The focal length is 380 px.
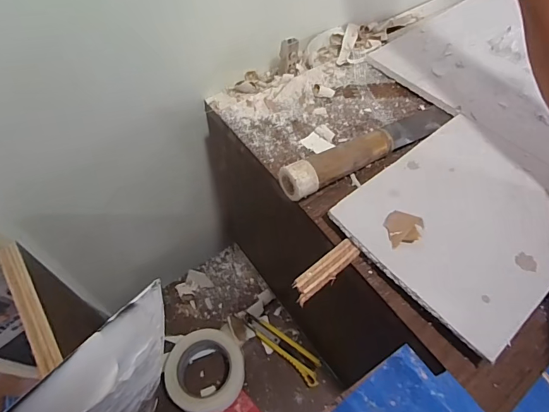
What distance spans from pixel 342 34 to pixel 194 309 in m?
0.518

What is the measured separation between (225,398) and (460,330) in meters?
0.407

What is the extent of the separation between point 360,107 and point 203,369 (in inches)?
18.94

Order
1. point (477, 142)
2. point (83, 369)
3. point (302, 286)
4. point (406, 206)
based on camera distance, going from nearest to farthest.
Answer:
point (83, 369), point (302, 286), point (406, 206), point (477, 142)

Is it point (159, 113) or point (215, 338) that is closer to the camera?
point (159, 113)

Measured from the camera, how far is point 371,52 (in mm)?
505

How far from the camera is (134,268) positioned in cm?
65.2

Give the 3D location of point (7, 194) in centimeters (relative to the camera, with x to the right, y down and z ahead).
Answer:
(-30.4, -1.4, 44.0)

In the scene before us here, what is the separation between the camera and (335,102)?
46.2cm

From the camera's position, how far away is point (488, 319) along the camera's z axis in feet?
0.981

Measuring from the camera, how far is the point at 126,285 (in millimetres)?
662

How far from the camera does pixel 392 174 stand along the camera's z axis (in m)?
0.387

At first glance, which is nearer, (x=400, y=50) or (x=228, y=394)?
(x=400, y=50)

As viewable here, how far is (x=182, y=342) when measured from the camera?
2.043 ft

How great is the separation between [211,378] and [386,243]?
1.427 ft

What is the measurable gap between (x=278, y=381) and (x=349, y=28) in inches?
22.08

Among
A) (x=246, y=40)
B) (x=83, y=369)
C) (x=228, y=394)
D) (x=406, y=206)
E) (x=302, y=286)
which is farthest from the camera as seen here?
(x=228, y=394)

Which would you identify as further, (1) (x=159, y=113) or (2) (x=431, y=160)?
(1) (x=159, y=113)

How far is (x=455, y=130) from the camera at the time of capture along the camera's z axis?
0.419m

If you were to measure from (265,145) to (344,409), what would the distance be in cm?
160.7

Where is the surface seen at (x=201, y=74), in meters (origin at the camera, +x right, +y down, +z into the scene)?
(-0.090, -0.163, 0.465)

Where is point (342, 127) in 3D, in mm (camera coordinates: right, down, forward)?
(80, -93, 442)

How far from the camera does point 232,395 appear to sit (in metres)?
0.583
